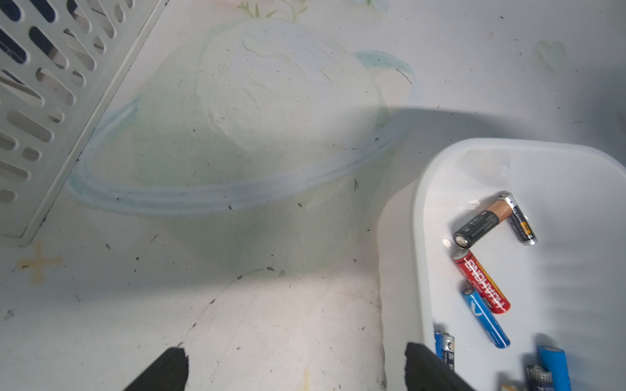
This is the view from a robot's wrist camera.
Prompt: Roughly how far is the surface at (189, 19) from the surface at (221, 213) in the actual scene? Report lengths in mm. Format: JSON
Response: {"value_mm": 146}

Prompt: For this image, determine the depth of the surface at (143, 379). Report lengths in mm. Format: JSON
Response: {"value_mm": 70}

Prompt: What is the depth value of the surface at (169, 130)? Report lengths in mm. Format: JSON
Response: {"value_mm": 174}

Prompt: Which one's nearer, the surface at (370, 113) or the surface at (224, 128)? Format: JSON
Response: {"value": "surface at (224, 128)"}

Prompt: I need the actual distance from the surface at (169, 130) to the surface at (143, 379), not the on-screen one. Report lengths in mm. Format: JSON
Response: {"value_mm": 150}

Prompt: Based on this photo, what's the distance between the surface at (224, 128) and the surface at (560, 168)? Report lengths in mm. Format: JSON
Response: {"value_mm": 230}

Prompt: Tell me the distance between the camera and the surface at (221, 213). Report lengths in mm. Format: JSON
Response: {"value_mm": 171}

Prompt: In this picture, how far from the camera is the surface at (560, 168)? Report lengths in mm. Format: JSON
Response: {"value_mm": 177}

